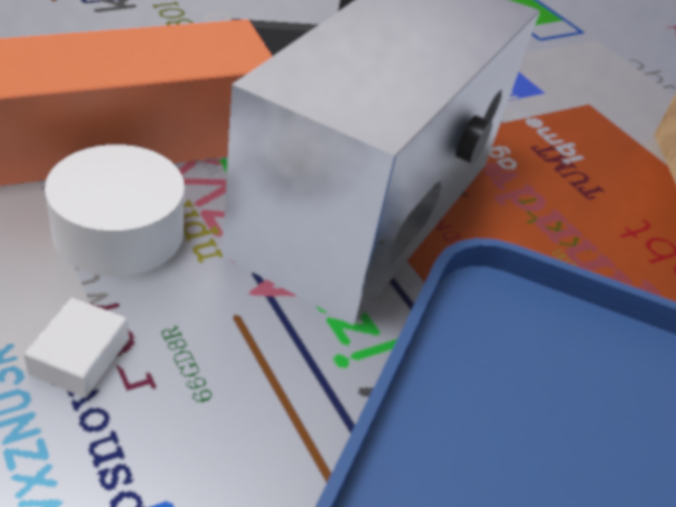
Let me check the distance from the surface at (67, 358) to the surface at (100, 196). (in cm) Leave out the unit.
7.4
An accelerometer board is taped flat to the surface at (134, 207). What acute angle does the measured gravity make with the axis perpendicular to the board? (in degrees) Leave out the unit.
0
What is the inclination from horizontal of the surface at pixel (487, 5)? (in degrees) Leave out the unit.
0
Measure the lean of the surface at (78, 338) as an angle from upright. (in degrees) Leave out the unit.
90
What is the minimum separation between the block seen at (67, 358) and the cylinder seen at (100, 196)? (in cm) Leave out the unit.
2.5
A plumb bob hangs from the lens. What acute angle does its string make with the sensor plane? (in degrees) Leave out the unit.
42
